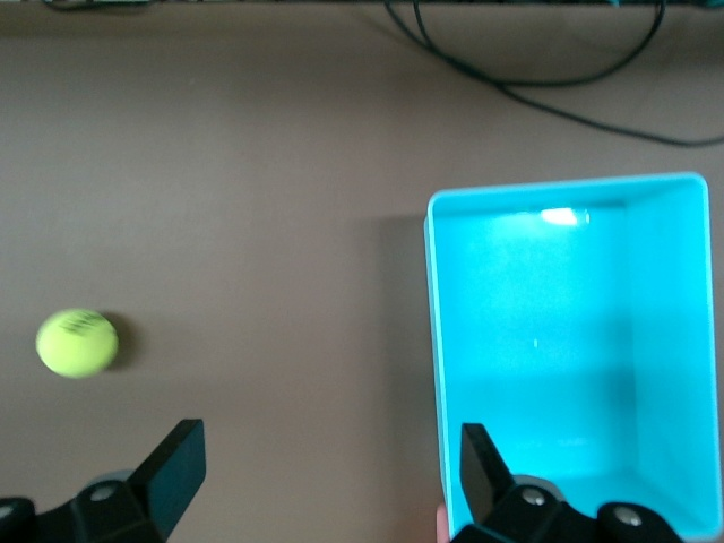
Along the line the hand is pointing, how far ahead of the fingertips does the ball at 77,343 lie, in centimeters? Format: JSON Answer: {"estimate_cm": 26.3}
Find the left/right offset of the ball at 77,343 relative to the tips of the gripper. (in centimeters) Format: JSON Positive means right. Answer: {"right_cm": -27.0}
